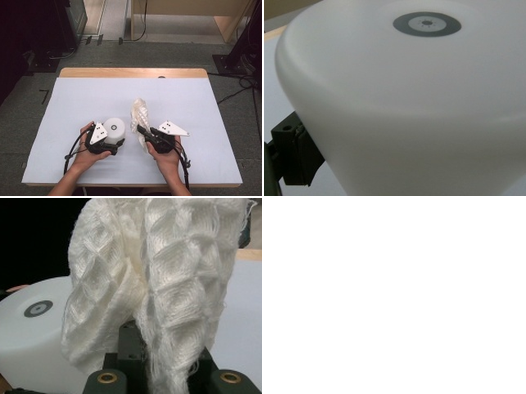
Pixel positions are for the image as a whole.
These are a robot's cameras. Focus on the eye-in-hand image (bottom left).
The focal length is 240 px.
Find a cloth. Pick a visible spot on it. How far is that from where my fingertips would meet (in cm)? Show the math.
Where the fingertips would meet: at (153, 341), depth ~ 11.2 cm
Cloth: at (161, 295), depth ~ 7.7 cm
Forward = object depth - fingertip depth = 7.7 - 11.2 = -3.5 cm
Right of the fingertips ~ 0.0 cm
Down from the fingertips ~ -1.7 cm
Straight-line distance = sqrt(forward**2 + right**2 + down**2) = sqrt((-3.5)**2 + 0.0**2 + (-1.7)**2) = 3.9 cm
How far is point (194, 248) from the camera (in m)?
0.074
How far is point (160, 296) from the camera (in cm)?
7.7
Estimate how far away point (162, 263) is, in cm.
7.8
